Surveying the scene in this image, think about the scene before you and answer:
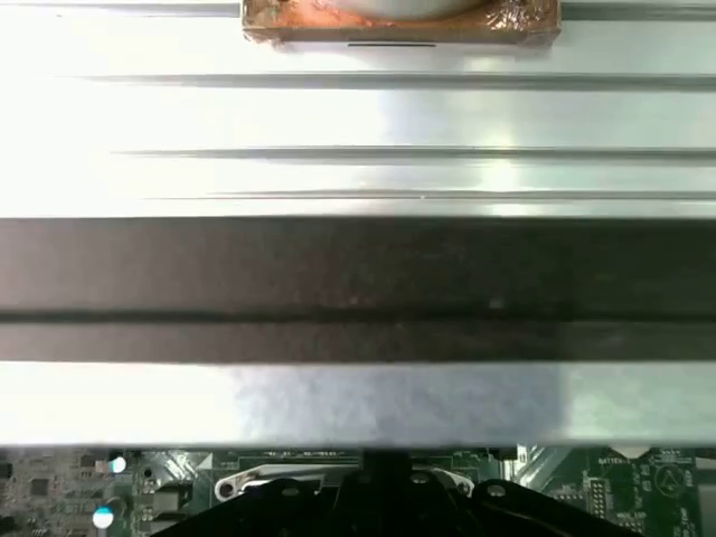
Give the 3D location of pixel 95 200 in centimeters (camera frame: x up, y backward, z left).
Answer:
(3.5, -21.6, 12.7)

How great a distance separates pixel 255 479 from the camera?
174mm

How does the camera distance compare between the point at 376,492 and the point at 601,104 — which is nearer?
the point at 376,492

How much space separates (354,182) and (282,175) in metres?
0.035

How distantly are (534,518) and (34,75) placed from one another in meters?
0.281

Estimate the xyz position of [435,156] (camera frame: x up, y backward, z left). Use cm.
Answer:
(5.8, -21.9, -4.0)

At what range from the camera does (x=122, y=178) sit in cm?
21.6

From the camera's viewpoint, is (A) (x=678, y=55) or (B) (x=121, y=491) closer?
(B) (x=121, y=491)

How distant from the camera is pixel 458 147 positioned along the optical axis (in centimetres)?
21.9

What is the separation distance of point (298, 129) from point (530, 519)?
18.8 cm

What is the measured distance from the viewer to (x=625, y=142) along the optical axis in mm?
221

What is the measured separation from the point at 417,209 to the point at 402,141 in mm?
35

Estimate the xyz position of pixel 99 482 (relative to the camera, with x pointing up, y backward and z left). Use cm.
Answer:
(-8.4, -17.5, 10.3)

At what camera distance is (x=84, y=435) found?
0.097 meters

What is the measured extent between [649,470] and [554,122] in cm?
16.3

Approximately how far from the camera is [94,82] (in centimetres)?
22.0

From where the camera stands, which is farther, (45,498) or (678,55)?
(678,55)

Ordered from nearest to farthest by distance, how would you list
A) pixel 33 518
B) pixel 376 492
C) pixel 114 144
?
pixel 376 492, pixel 33 518, pixel 114 144

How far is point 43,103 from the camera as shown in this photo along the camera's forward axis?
0.219 meters

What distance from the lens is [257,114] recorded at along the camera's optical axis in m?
0.220

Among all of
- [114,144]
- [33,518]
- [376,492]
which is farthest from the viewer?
[114,144]

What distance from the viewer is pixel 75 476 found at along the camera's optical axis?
17.5 cm

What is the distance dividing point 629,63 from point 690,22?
3.9cm
